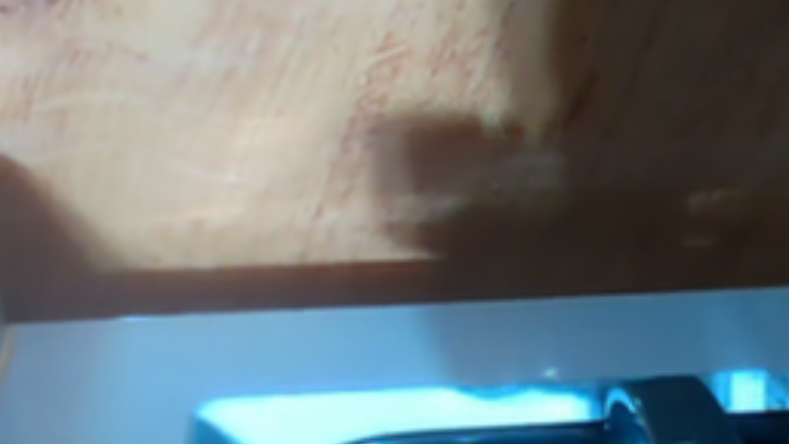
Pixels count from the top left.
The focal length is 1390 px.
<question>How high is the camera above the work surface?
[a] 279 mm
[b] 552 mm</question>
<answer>[a]</answer>
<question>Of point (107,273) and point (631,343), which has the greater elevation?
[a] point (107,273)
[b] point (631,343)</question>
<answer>[b]</answer>
